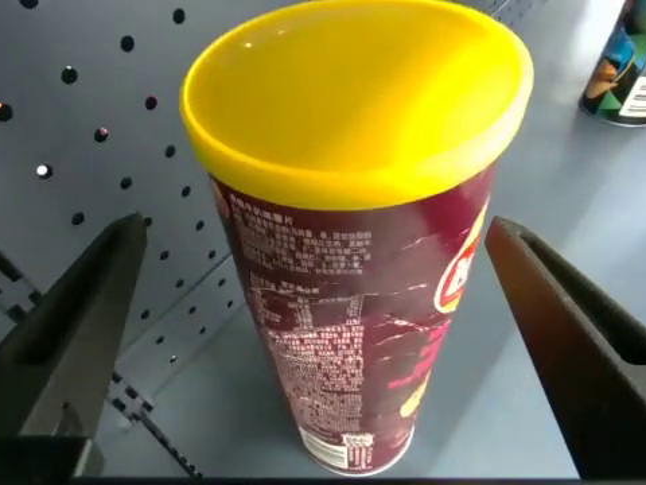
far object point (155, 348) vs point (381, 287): point (155, 348)
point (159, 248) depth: 22.9 cm
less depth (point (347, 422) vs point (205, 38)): point (347, 422)
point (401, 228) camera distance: 8.4 cm
